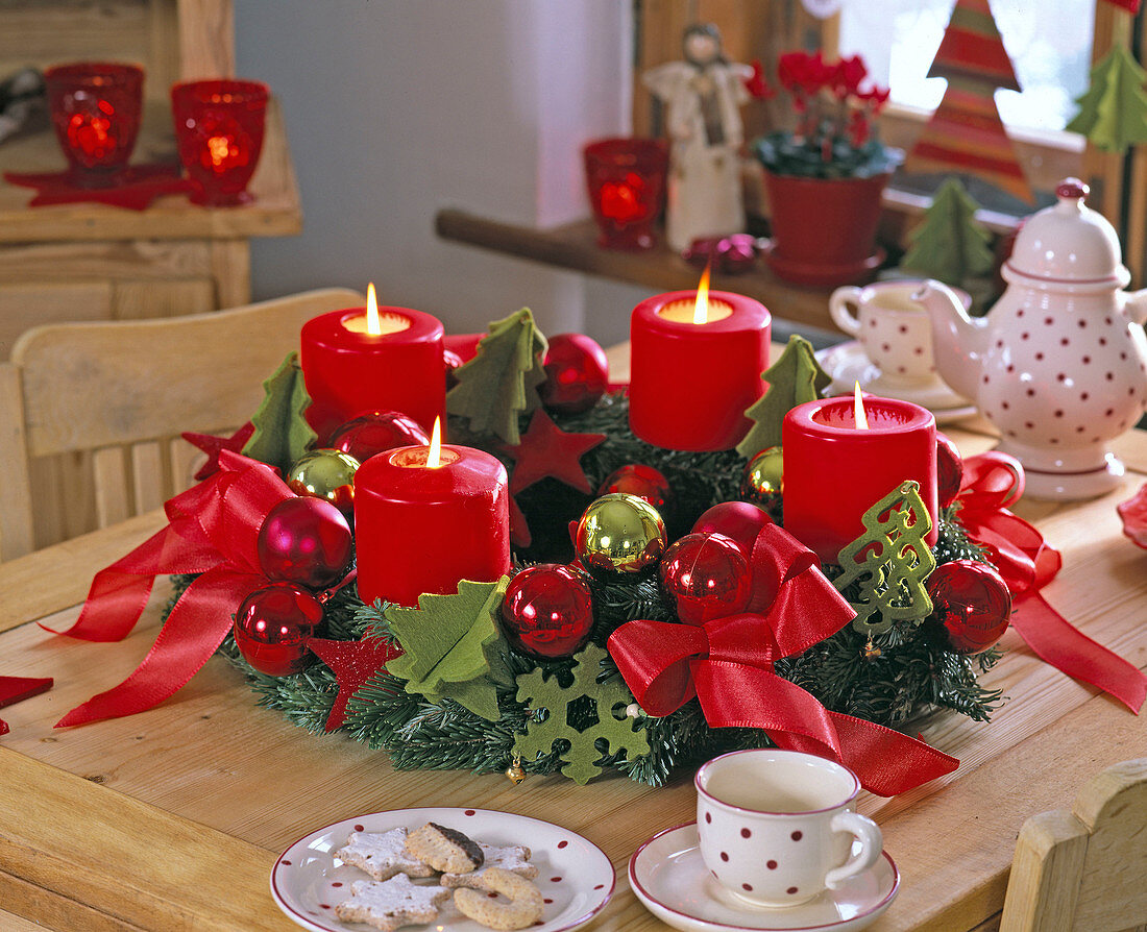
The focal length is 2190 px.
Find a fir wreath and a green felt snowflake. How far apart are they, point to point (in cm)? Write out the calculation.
Fir wreath: pixel (667, 742), depth ≈ 117.1 cm
Green felt snowflake: pixel (578, 717), depth ≈ 118.0 cm
Offset across the image ≈ 4.9 cm
Depth offset = 118.0 − 117.1 = 0.9 cm
Total distance = √(offset across the image² + depth offset²) = √(4.9² + 0.9²) = 5.0 cm
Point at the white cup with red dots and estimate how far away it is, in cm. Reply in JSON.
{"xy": [781, 826], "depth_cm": 103.1}
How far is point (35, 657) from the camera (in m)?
1.337
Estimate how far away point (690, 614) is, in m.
1.184
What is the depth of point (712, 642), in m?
1.169
